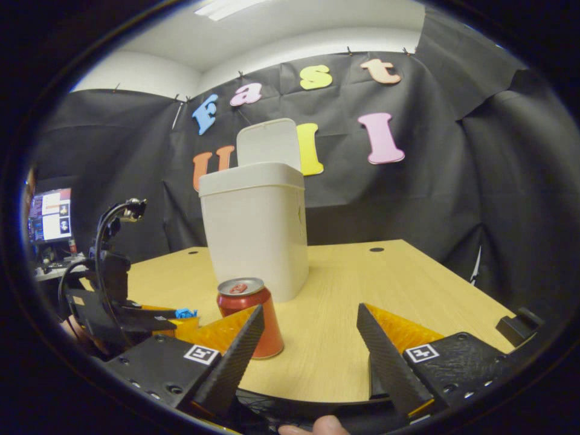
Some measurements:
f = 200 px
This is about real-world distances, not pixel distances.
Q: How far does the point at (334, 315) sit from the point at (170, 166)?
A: 1.403 metres.
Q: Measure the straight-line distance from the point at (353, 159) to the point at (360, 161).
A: 0.036 metres.
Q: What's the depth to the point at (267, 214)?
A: 0.346 metres.
